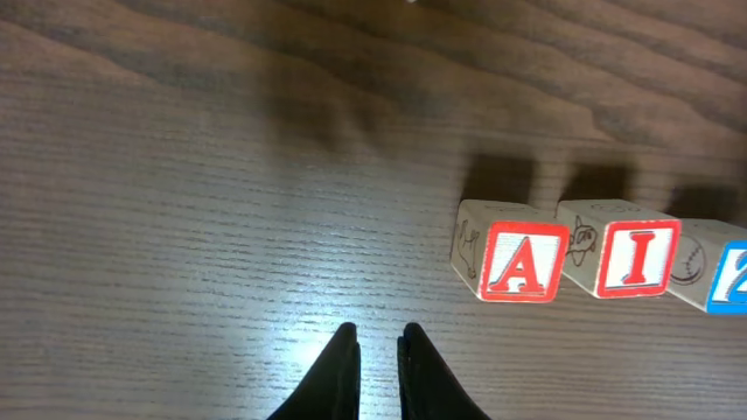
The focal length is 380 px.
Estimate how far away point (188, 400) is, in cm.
15.9
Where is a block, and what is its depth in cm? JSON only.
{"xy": [509, 246], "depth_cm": 12.6}
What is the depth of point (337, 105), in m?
0.136
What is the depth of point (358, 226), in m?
0.149
